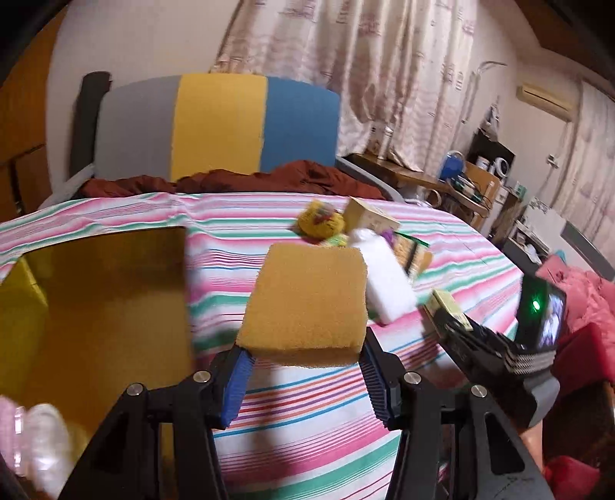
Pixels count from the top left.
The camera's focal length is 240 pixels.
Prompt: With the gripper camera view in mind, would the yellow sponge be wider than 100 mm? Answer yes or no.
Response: no

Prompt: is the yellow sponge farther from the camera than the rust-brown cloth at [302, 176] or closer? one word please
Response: closer

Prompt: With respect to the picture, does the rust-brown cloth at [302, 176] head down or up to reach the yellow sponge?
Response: down

